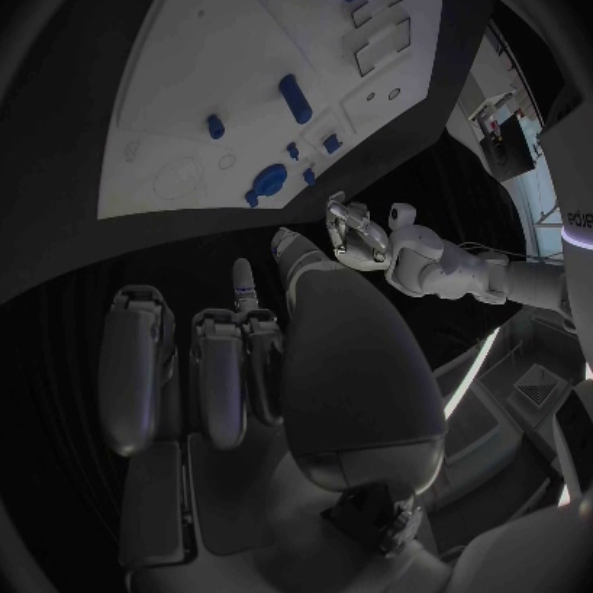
Check whether the distance from the camera to the spot at pixel (168, 116) exceeds 200 millimeters. Answer: No.
As seen in the photo, which lies farther from the camera: the spot at pixel (163, 184) or the spot at pixel (445, 342)? Answer: The spot at pixel (445, 342).
How much distance separates the camera from the spot at pixel (144, 151) in millimeters? Answer: 123 millimeters.
Checking: how far is the spot at pixel (419, 108) from my camera right now in millimeters? Answer: 290 millimeters.
Camera distance of the spot at pixel (229, 123) in millimeters? Answer: 149 millimeters.
